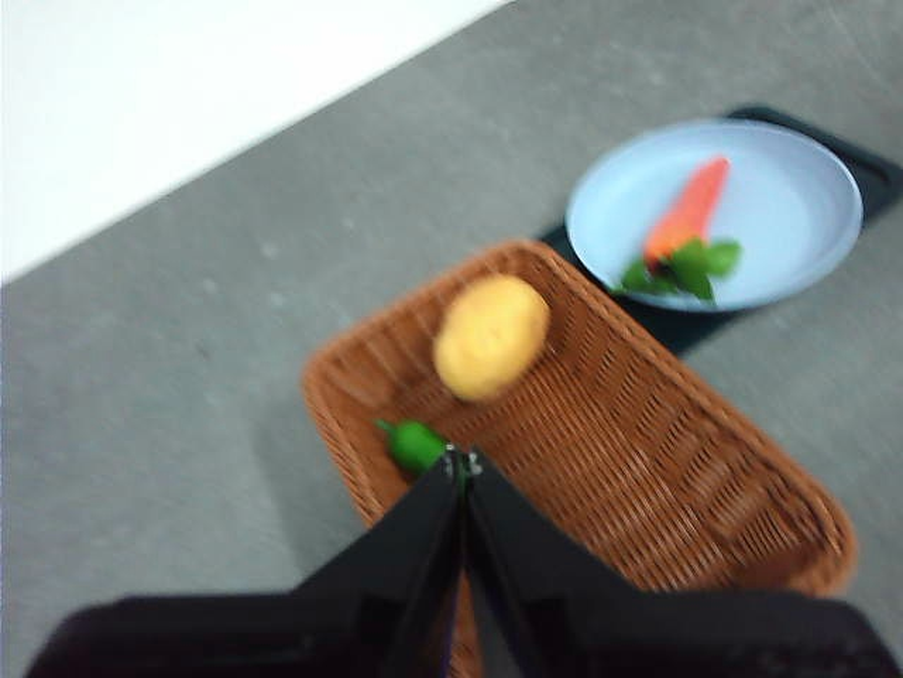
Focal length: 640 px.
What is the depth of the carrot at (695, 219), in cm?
50.0
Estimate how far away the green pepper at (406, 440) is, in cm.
39.6
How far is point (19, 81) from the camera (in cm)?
58.8
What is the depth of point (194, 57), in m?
0.66
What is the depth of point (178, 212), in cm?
70.3
